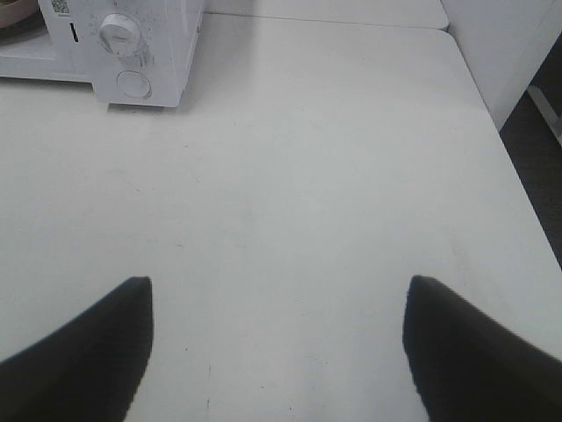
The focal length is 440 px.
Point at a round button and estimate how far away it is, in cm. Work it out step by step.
Location: (133, 83)
Endpoints: (118, 84), (149, 84)
Size in pixels = 149 - 118 = 31 px
Physical size: about 3.4 cm
Depth = focal length * physical size / size in pixels = 440 * 3.4 / 31 = 48.3 cm
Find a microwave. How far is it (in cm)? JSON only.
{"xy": [127, 47], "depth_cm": 43.1}
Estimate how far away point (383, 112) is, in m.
0.556
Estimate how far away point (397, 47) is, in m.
0.652
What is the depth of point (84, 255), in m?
0.397
